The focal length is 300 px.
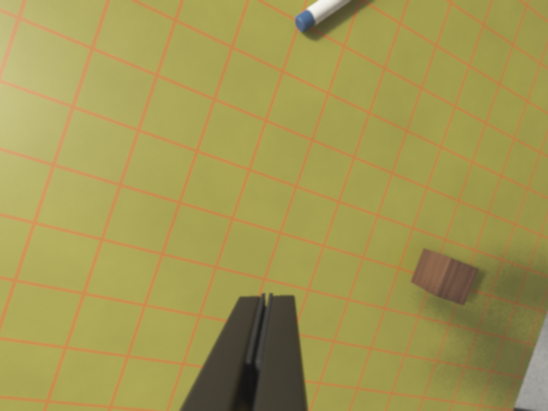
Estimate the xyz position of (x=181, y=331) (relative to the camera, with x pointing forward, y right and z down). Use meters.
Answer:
(0.187, -0.053, 0.075)

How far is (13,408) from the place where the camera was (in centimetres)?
17.6

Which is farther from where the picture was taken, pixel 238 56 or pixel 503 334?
pixel 503 334

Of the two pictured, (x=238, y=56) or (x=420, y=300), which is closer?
(x=238, y=56)

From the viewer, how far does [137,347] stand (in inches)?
7.24

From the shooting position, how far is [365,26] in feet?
0.61

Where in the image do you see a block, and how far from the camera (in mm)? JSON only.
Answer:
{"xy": [443, 276], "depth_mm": 187}

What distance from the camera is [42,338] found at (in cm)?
17.4

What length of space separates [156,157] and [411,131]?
0.16 meters

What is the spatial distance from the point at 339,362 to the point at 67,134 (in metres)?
0.21

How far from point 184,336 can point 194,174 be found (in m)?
0.10

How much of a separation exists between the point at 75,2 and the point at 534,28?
0.987ft

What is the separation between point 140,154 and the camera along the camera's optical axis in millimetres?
173

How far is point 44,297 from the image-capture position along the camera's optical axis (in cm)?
17.2

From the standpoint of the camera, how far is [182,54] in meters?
0.17

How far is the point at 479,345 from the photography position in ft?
0.77

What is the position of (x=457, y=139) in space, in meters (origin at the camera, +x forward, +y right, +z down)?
(0.209, 0.135, -0.048)
